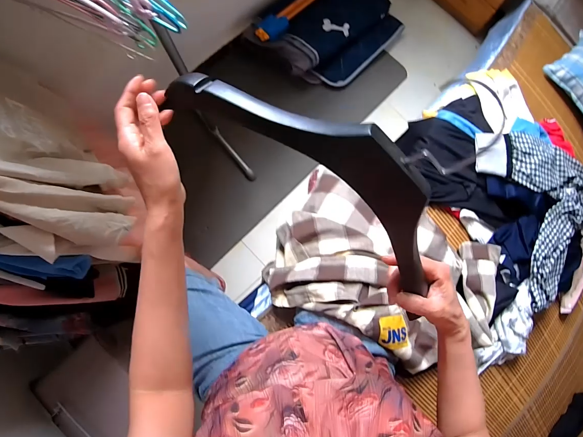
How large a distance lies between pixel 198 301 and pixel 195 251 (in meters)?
0.489

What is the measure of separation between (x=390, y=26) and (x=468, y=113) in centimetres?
76.6

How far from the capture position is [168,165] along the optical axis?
262mm

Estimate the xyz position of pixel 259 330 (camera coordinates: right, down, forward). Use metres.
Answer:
(-0.057, 0.208, 0.554)

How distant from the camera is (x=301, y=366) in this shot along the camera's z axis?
0.368m

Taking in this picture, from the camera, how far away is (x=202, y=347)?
0.494 metres

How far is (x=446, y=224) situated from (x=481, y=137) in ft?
0.718

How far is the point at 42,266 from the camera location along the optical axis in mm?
370

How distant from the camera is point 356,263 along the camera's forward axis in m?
0.520

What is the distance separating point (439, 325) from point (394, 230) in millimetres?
163

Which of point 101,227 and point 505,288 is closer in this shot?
point 101,227

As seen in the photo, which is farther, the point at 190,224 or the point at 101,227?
the point at 190,224

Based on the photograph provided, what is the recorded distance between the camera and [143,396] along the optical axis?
26.2 centimetres

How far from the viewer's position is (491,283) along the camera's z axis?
55.2 centimetres

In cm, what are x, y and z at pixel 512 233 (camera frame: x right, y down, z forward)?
(49.8, 3.9, 57.5)

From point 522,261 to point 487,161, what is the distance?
0.244 metres

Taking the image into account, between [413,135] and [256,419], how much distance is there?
64.2 cm

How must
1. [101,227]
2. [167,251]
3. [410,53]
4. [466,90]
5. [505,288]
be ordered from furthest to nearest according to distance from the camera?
[410,53]
[466,90]
[505,288]
[101,227]
[167,251]

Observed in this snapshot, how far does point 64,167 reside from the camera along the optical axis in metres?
0.409

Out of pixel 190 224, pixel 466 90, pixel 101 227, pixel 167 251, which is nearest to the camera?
pixel 167 251

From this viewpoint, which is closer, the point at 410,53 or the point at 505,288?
the point at 505,288

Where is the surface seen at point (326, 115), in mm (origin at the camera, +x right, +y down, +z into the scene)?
(145, -405, 1196)

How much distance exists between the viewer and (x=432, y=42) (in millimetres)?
1152
